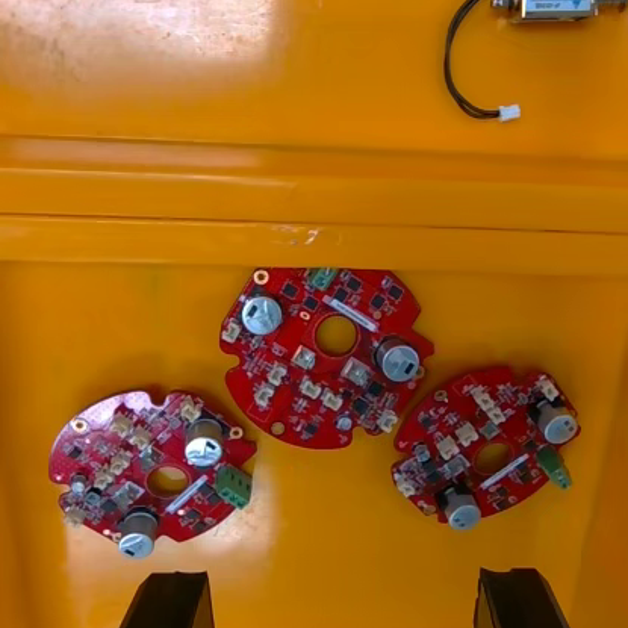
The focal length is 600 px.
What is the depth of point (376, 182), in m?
0.191
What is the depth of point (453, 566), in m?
0.323
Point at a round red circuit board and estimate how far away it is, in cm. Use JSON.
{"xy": [442, 442], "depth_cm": 28.0}
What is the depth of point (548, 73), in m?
0.244
